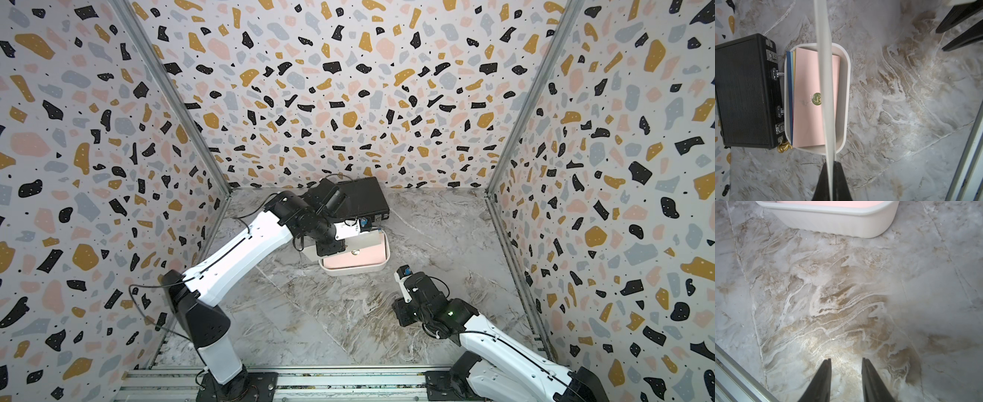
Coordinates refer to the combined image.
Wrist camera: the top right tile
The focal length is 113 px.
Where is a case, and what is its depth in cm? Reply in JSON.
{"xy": [743, 90], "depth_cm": 32.4}
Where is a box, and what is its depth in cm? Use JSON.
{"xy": [847, 87], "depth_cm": 24.8}
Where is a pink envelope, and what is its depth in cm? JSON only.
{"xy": [809, 121], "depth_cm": 28.4}
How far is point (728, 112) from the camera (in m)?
0.350
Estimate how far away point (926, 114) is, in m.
0.268
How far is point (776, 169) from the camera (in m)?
0.401
